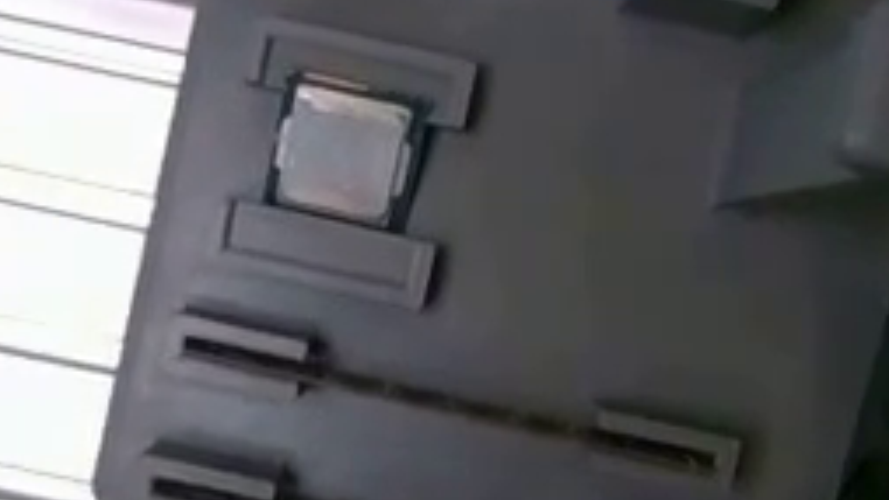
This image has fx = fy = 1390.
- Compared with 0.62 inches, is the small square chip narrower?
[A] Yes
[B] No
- [B]
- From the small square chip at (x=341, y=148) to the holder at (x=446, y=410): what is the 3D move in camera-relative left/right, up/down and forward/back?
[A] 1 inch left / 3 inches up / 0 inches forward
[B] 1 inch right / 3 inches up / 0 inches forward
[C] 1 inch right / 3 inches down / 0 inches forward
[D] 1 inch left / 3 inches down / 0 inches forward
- [C]
